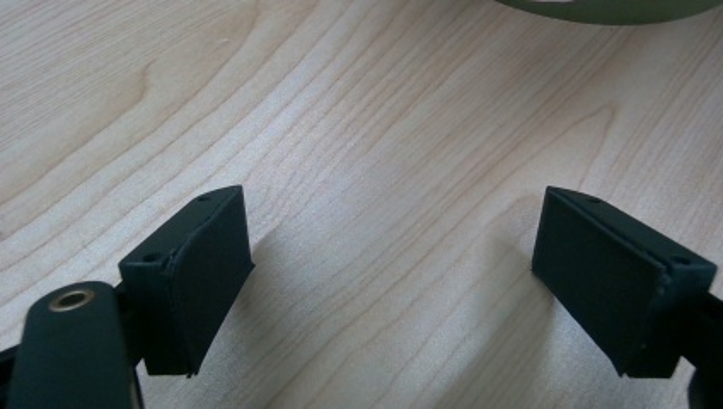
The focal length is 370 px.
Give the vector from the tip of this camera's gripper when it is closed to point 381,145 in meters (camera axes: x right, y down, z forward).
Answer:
(-0.003, -0.026, 0.006)

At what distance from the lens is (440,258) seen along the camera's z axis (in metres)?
0.103

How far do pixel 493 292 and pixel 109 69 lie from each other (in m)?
0.151

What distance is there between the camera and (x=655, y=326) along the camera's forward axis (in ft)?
0.201

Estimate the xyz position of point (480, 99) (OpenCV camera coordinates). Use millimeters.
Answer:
(41, -36, 128)

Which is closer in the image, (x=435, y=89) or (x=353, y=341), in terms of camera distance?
(x=353, y=341)

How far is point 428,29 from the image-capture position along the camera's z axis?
0.143 metres

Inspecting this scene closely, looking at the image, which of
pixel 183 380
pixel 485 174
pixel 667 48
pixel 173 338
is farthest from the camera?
pixel 667 48

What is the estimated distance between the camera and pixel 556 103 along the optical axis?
0.127 metres

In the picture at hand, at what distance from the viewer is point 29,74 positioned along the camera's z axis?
13.3 cm

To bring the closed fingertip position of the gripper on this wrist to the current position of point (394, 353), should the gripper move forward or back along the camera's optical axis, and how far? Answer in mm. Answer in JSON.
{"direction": "back", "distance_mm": 21}

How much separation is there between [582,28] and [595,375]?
0.127 m

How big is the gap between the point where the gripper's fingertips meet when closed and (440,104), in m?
0.047

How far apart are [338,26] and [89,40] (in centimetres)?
9.6

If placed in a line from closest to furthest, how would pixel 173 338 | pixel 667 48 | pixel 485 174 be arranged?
1. pixel 173 338
2. pixel 485 174
3. pixel 667 48

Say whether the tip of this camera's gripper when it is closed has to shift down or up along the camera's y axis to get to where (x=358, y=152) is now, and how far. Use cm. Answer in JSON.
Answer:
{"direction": "up", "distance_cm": 2.4}

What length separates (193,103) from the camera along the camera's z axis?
127 mm

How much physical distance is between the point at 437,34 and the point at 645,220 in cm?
9.5

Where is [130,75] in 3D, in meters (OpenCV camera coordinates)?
(-0.083, -0.047, 0.133)

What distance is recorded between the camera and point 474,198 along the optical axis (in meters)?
0.111

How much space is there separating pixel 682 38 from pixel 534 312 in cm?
13.0

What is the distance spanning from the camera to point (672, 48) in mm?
139

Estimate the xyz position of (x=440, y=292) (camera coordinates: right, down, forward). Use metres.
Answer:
(0.021, 0.023, 0.099)

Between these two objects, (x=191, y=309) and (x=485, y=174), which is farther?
(x=485, y=174)

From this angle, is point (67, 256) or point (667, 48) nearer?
point (67, 256)

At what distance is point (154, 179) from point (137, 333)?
65 mm

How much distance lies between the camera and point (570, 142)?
0.120 m
